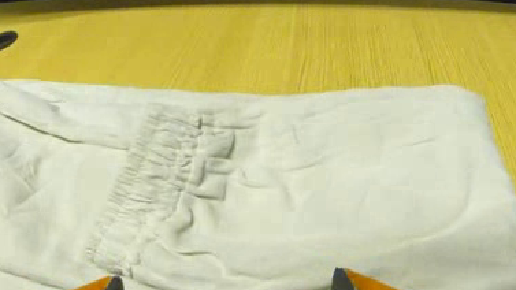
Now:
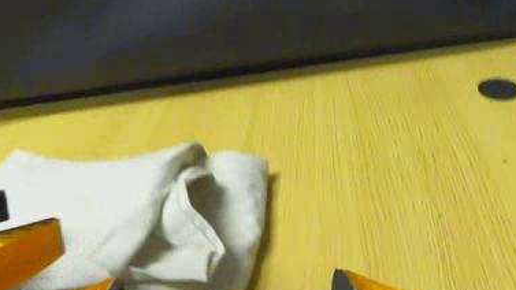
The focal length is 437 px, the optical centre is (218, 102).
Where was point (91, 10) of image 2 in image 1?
out of view
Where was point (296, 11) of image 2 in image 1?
out of view
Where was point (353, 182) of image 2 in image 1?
out of view
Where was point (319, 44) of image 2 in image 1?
out of view
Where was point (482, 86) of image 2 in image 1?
out of view
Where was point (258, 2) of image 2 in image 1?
out of view
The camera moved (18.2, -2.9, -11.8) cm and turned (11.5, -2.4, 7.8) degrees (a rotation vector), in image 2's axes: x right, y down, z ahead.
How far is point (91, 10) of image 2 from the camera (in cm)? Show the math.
Same point in image 1: out of view, so can't triangulate
Estimated depth: about 58.8 cm
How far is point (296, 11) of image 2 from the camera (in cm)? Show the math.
Same point in image 1: out of view, so can't triangulate
Estimated depth: about 55.4 cm
